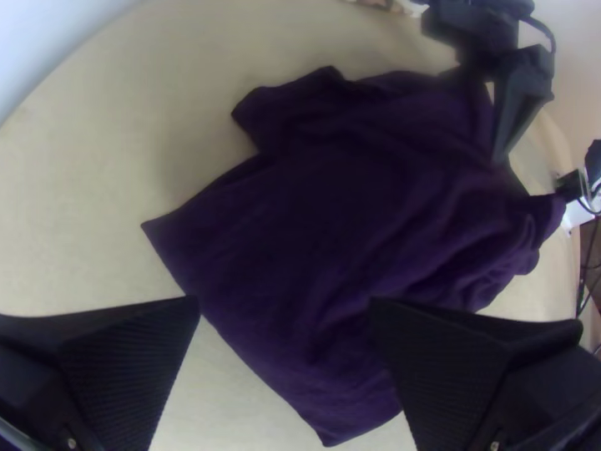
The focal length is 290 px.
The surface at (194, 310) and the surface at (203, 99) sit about 18.3 centimeters from each other.
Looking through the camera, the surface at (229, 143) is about 20.9 centimeters away.
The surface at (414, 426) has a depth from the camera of 6.9 centimeters.
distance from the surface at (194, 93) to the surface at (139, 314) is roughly 20.8 centimeters
